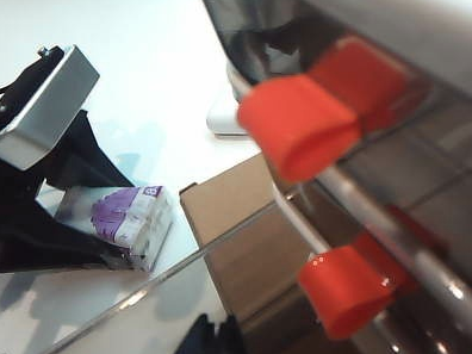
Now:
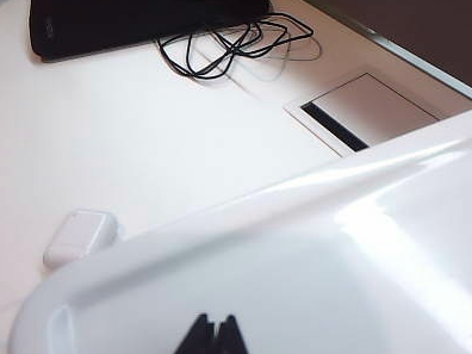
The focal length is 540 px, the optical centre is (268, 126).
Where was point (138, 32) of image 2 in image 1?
out of view
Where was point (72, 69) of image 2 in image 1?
out of view
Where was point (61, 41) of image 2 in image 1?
out of view
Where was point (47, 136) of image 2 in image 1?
[192, 35]
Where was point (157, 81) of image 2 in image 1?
out of view
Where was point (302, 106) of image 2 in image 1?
out of view
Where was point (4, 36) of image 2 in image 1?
out of view
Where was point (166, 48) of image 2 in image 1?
out of view
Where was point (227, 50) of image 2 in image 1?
out of view
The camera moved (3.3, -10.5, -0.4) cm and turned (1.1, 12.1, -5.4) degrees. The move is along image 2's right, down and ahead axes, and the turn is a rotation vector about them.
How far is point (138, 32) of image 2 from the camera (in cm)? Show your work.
Match in image 1: out of view, so can't triangulate
Depth by eye ~ 64.7 cm
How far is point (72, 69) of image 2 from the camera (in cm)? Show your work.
Match in image 1: out of view, so can't triangulate
Depth by eye ~ 62.1 cm
